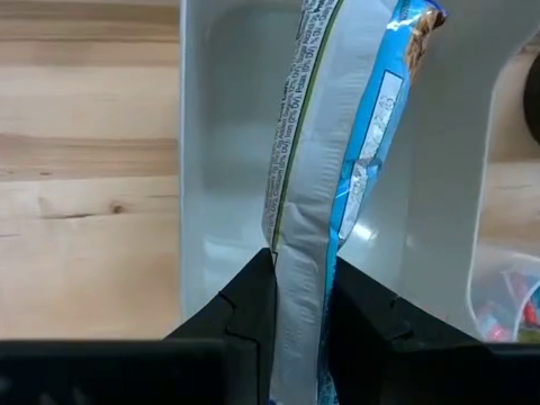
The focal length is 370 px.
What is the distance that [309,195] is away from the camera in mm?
77

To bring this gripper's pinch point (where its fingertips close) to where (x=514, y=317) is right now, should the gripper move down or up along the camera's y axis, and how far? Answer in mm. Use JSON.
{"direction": "down", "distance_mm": 48}

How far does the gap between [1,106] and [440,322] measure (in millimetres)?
210

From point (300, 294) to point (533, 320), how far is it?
8.31 inches

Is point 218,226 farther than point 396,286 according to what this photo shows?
No

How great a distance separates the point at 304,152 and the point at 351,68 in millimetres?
19

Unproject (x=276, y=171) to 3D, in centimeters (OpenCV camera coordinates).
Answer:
(0.1, -0.7, 8.3)

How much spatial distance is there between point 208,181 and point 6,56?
0.375 ft

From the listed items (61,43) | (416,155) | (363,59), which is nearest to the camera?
(363,59)

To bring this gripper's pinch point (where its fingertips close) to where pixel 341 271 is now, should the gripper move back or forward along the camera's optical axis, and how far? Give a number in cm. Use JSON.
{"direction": "back", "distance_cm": 2.3}

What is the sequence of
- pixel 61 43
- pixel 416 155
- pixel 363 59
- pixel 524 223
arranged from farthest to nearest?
pixel 524 223, pixel 416 155, pixel 61 43, pixel 363 59

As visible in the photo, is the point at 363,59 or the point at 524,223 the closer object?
the point at 363,59

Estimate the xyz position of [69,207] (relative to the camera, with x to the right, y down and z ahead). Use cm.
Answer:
(-10.6, 0.3, 19.1)

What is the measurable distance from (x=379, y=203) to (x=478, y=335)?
85mm

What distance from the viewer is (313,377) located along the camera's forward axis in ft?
0.261

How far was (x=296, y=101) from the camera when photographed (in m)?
0.079

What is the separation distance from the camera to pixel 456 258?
0.179 m

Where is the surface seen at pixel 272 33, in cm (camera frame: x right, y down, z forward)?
(0.1, -8.8, 18.9)

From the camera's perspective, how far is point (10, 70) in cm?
17.6

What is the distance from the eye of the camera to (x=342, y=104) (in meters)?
0.074

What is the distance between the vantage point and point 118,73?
0.185 metres

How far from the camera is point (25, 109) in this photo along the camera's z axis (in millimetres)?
180

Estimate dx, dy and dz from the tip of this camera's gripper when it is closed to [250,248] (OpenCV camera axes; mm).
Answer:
(-21, 6, 97)

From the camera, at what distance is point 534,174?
0.772 feet

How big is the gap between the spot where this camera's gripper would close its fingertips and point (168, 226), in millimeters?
114

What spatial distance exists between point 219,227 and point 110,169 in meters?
0.065
